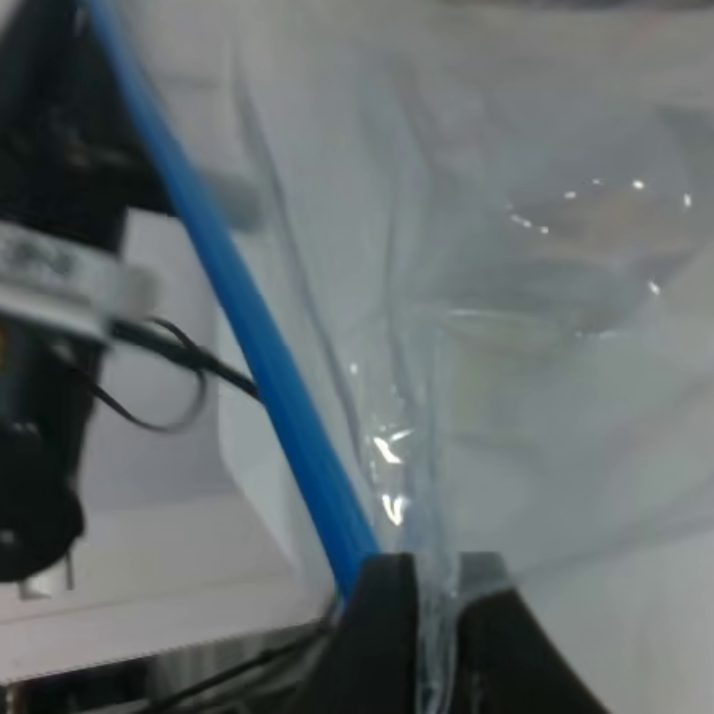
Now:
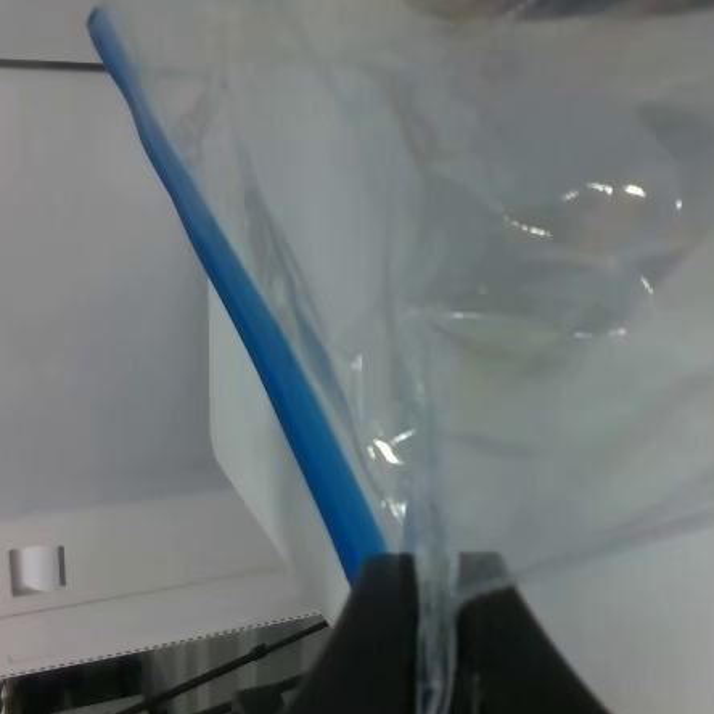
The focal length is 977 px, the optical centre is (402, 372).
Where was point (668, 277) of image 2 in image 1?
[673, 279]
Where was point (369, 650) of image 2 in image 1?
on the gripper
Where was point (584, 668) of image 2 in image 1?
on the gripper
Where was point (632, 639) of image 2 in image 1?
[641, 644]
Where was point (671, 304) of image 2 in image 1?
[680, 309]
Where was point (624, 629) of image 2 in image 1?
[632, 634]
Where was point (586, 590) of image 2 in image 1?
[594, 595]
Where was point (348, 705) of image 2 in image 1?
on the gripper
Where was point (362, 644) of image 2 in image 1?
on the gripper
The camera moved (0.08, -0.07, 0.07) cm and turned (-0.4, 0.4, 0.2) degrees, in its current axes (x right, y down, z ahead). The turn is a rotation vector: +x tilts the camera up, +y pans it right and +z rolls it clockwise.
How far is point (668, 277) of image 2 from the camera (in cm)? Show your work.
In image 1: (673, 279)
Lens distortion: small
Corrected for the turn = (673, 279) rotated by (0.4, -0.4, -0.2) degrees = (666, 271)
Disparity in y = 271 - 277 = -6 px, too small to triangulate
Depth ~ 30.7 cm
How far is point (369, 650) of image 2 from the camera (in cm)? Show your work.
In image 1: it moves with the camera, so can't triangulate
Depth ~ 9.1 cm
